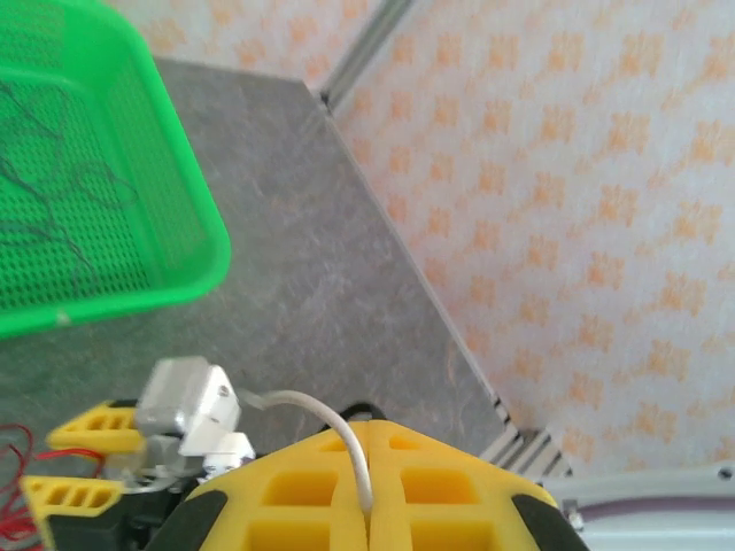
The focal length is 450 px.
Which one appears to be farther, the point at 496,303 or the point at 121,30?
the point at 496,303

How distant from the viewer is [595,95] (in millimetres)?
603

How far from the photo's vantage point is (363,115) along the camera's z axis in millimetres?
873

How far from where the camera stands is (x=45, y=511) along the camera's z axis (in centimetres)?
23.0

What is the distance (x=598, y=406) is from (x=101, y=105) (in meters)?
0.784

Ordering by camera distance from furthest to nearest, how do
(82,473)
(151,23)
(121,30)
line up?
(151,23), (121,30), (82,473)

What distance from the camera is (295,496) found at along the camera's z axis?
7.3cm

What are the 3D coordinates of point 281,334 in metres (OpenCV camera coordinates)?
(-0.094, 0.068, 0.529)

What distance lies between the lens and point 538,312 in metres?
0.711

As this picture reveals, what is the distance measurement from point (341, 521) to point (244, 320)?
0.470m

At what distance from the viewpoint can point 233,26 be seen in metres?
0.662

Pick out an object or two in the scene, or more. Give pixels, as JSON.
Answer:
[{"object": "thin white cable", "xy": [334, 417]}]

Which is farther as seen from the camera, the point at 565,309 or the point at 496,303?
the point at 496,303

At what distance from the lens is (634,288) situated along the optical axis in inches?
24.18

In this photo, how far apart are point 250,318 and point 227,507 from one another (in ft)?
1.534

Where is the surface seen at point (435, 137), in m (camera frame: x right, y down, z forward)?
(0.127, -0.240, 0.776)

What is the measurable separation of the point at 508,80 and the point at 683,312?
0.407 m

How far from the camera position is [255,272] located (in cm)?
55.1
